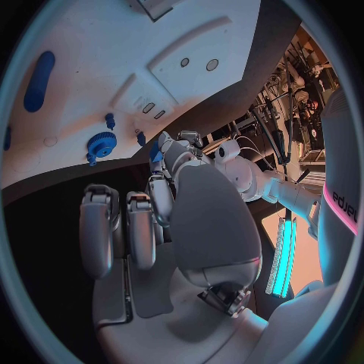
[request] Which is nearer to the camera, would you say: pixel (169,126) or the blue gear seen at (100,143)?
Options: the blue gear seen at (100,143) | pixel (169,126)
[reply] the blue gear seen at (100,143)
[request] between pixel (104,106) and pixel (135,104) which is further from camera
Options: pixel (135,104) | pixel (104,106)
[reply] pixel (135,104)
[request] Check which of pixel (151,144) and pixel (111,140) is farther from the camera.
Options: pixel (111,140) | pixel (151,144)
[reply] pixel (151,144)
[request] the depth at pixel (106,138)?
Options: 0.29 metres | 0.15 metres | 1.06 metres | 0.55 metres
[reply] 0.15 metres
[request] Depth estimate for pixel (235,131), please.
Options: 1.10 metres | 4.21 metres | 2.15 metres | 0.56 metres
[reply] 1.10 metres
